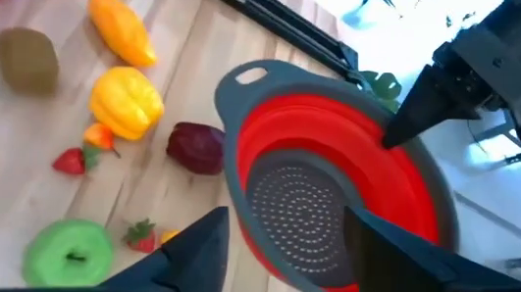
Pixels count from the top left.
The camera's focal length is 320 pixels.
Q: I need the approach-axis distance from the fingertips to the green apple.
A: Approx. 5.9 in.
Q: Can you see if the green apple is left of the fingertips? (yes/no)
A: Yes.
